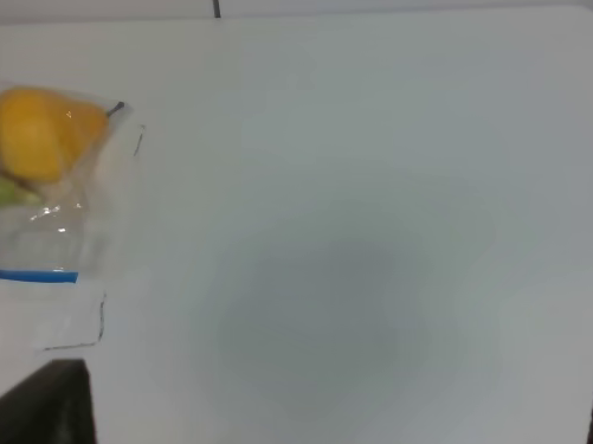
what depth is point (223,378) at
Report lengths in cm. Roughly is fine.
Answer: Its depth is about 43cm.
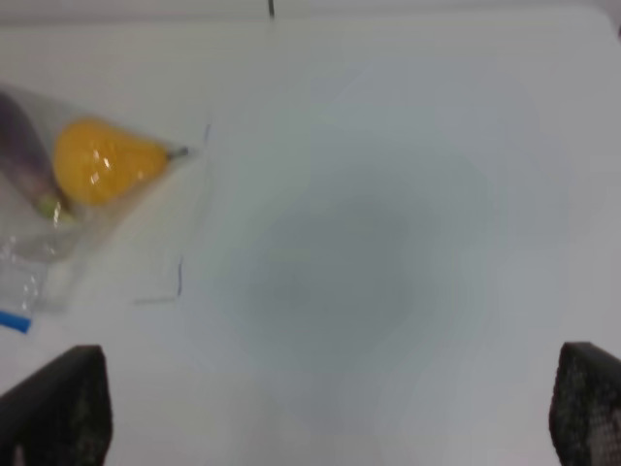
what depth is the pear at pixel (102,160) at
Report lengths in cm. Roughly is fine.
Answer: Its depth is about 48cm.
